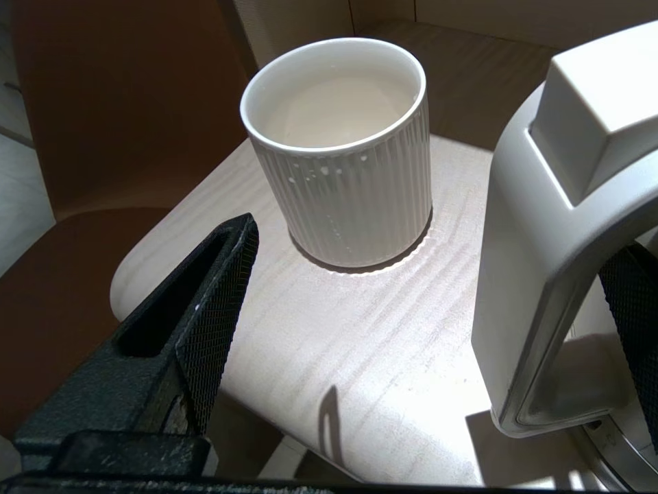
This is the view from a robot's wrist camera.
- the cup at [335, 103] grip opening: 9cm
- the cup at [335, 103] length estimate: 14cm
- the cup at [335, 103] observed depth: 28cm
